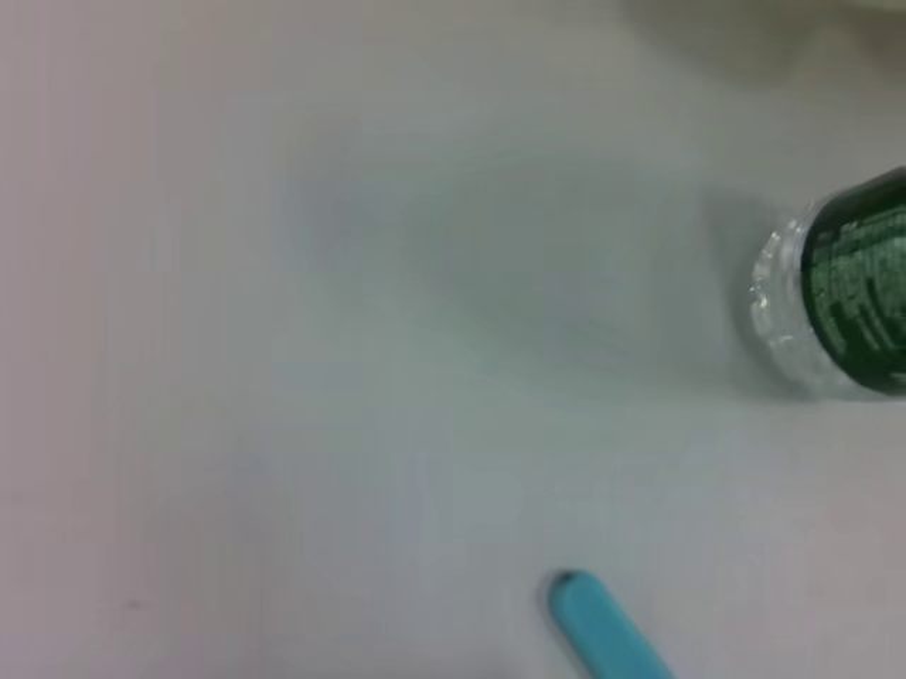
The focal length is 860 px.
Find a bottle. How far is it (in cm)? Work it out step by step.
Position in the image: (828, 279)
Opposite edges: (828, 197), (828, 396)
Apparent span = 396 - 197 = 199 px
True span: about 5.5 cm
Distance = focal length * true span / apparent span = 860 * 5.5 / 199 = 23.8 cm
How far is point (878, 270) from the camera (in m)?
0.205
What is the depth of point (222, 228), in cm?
21.8
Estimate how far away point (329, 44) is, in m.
0.233
